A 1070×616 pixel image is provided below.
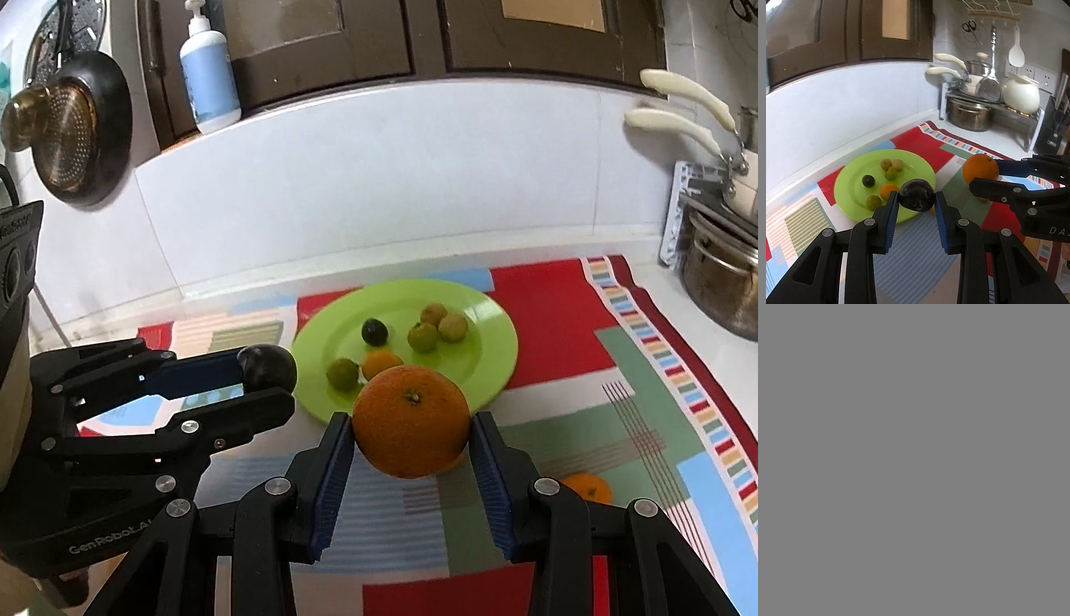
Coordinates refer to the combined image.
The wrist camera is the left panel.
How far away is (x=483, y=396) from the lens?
25.7 centimetres

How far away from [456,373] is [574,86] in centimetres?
36.2

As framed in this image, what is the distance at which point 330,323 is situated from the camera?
37.8 cm

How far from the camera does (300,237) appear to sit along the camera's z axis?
0.413m

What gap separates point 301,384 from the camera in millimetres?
306

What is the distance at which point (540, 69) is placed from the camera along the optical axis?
336 millimetres

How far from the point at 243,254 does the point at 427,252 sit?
0.235 metres

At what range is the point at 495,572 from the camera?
0.157 metres

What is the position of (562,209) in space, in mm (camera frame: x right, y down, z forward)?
(229, -129, 383)

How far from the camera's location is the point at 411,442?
0.099 m

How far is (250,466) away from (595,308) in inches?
15.44

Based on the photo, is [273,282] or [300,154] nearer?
[300,154]

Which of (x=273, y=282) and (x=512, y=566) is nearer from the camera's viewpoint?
(x=512, y=566)

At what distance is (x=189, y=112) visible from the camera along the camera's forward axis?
1.216ft

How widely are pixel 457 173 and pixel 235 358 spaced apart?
31.6 centimetres

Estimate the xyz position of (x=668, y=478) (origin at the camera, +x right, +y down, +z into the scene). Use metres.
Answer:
(0.212, 0.124, 0.166)

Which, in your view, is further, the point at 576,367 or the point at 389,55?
the point at 389,55
